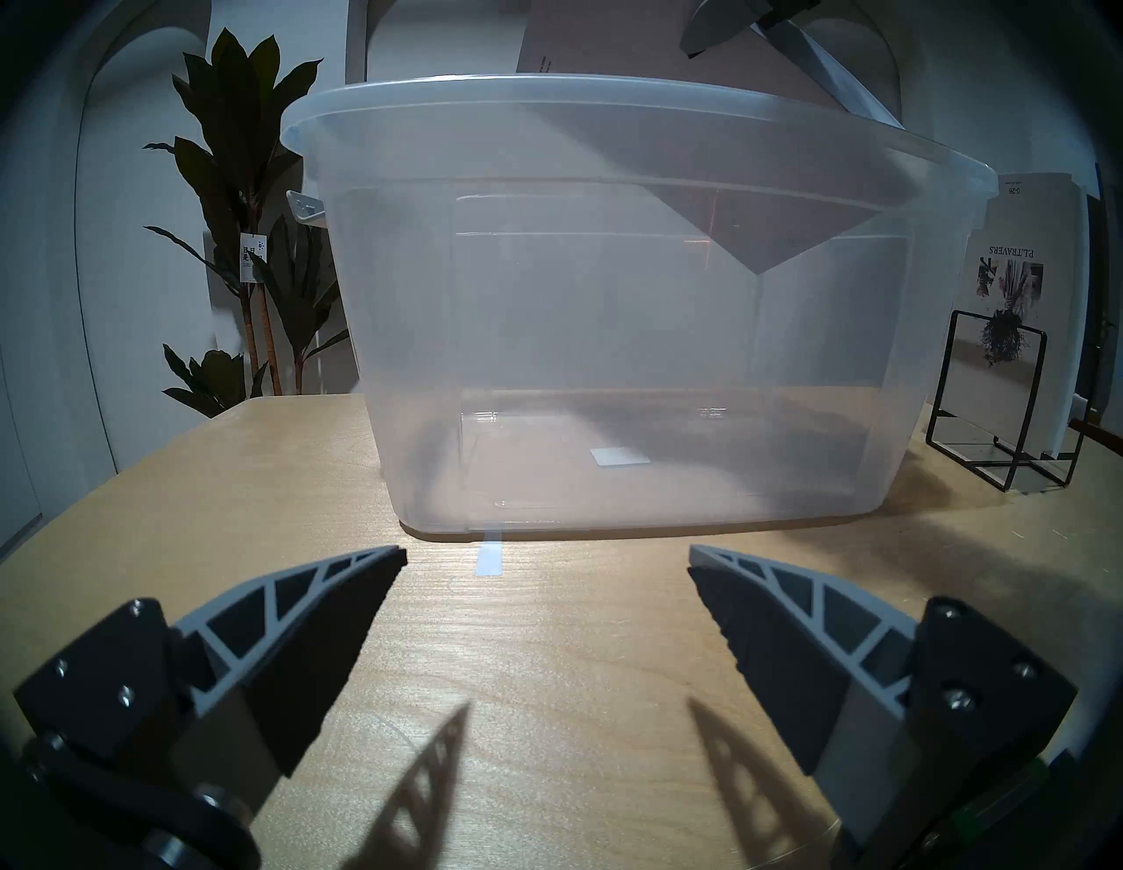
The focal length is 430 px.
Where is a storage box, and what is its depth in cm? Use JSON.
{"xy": [633, 303], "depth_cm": 19.9}
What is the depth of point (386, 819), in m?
0.109
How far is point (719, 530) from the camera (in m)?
0.263
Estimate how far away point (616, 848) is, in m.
0.104
